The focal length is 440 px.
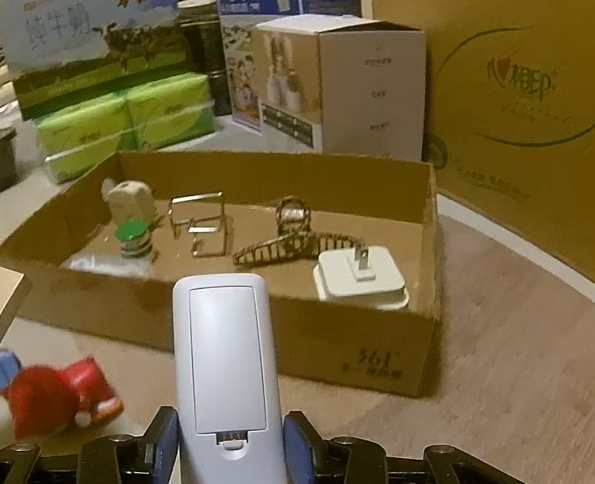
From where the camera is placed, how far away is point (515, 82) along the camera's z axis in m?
0.352

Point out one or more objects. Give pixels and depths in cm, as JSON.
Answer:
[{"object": "red toy", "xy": [54, 389], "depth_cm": 21.6}, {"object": "white remote control", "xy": [227, 360], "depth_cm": 13.8}, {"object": "tray", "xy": [351, 341], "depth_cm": 24.1}]

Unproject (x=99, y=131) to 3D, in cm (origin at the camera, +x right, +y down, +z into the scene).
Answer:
(-26.7, -16.1, 56.2)

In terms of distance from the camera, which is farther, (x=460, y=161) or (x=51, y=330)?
(x=460, y=161)

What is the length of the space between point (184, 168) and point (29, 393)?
29.6 cm

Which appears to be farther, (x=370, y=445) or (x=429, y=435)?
(x=429, y=435)

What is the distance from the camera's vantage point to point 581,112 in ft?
1.009

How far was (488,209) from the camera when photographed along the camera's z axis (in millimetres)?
435

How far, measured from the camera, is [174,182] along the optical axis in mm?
464

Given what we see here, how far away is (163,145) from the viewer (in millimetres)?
632

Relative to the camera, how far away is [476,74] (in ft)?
1.260

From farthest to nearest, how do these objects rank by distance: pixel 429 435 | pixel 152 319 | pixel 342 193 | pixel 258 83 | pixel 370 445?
1. pixel 258 83
2. pixel 342 193
3. pixel 152 319
4. pixel 429 435
5. pixel 370 445

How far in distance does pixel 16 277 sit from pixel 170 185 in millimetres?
308

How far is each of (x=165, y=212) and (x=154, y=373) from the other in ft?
0.731

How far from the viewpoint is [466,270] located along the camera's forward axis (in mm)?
362

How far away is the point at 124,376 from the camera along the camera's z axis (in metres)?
0.269

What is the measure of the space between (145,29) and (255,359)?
617mm

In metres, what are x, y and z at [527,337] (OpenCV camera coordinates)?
(0.174, 0.063, 0.295)
